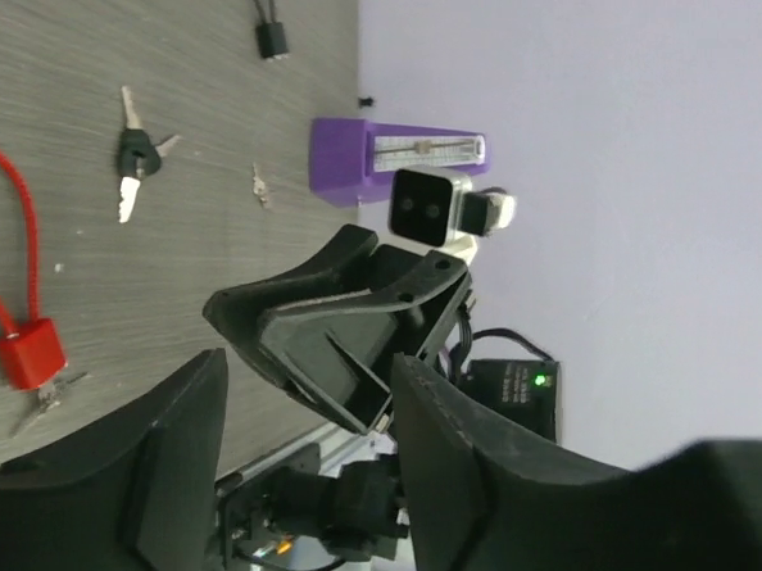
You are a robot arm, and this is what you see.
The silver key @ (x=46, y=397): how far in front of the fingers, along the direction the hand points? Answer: approx. 9.2 centimetres
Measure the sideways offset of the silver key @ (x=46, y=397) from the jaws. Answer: 16.5 centimetres left
